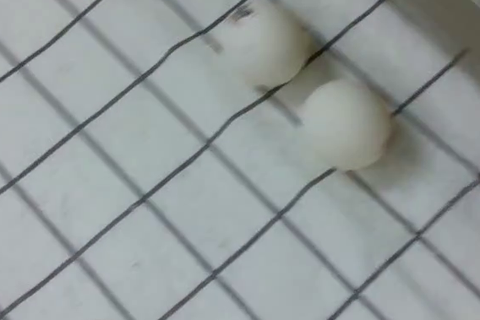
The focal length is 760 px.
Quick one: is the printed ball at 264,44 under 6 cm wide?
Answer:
Yes.
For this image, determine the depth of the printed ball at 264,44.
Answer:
Roughly 33.2 cm.
